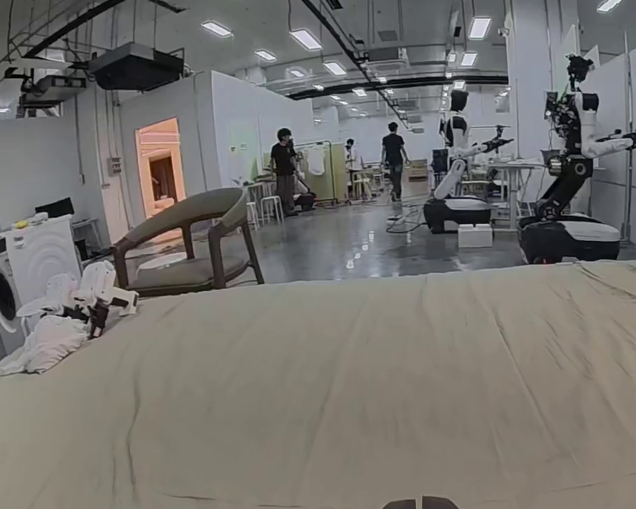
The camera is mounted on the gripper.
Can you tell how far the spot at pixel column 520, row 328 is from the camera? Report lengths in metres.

About 0.604 metres.

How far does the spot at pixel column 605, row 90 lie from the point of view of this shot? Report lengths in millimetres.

About 2953 millimetres.

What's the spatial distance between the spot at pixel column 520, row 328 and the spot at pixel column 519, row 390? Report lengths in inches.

About 7.9 inches.

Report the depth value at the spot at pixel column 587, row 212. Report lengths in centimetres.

About 365.2 centimetres.

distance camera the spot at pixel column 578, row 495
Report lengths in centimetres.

About 25.0 centimetres.

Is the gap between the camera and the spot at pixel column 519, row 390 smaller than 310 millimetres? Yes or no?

No.

